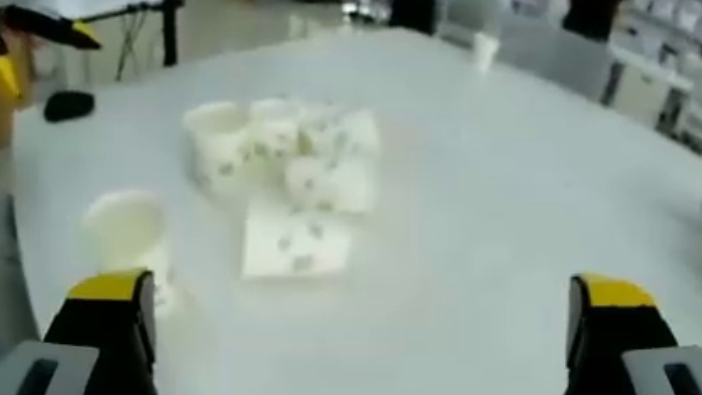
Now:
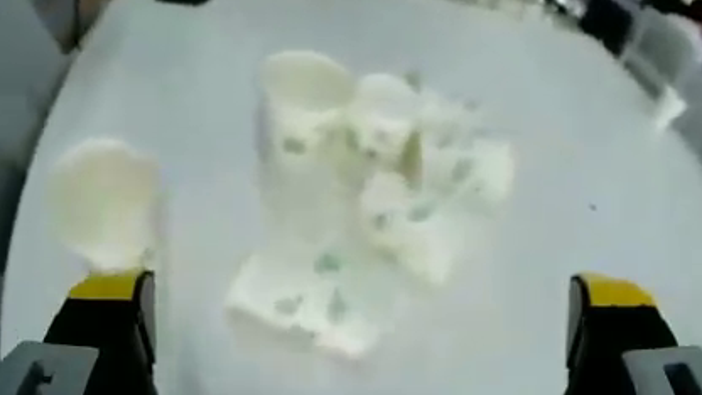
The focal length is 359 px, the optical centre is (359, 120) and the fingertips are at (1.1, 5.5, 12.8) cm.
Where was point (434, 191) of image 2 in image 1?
[332, 155]
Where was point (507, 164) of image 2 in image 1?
[371, 124]
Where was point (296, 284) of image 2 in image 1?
[283, 227]
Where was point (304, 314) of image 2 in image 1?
[295, 246]
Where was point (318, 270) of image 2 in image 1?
[293, 214]
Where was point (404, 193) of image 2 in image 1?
[314, 161]
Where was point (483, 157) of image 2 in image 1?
[352, 127]
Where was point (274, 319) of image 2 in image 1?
[281, 261]
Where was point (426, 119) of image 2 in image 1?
[303, 122]
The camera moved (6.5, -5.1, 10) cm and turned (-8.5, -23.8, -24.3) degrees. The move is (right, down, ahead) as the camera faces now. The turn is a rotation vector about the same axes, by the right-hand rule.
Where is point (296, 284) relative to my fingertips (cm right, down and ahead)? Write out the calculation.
Match in image 1: (283, 227)
Lens distortion: too large to triangulate
Depth by eye ≈ 17.3 cm
Right of the camera ≈ -3.3 cm
Down from the camera ≈ 8.6 cm
From the fingertips = (right, down, depth) - fingertips = (-3.3, 8.6, 17.3) - (1.1, 5.5, 12.8) = (-4.4, 3.1, 4.5) cm
If I closed now, would that point be between the fingertips? no
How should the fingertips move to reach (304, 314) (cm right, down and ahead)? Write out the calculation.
Match in image 1: (295, 246)
Lens distortion: too large to triangulate
Depth by eye ≈ 17.0 cm
Right of the camera ≈ -2.9 cm
Down from the camera ≈ 10.4 cm
From the fingertips = (right, down, depth) - fingertips = (-2.9, 10.4, 17.0) - (1.1, 5.5, 12.8) = (-4.0, 4.9, 4.2) cm
If I closed now, would that point be between the fingertips? no
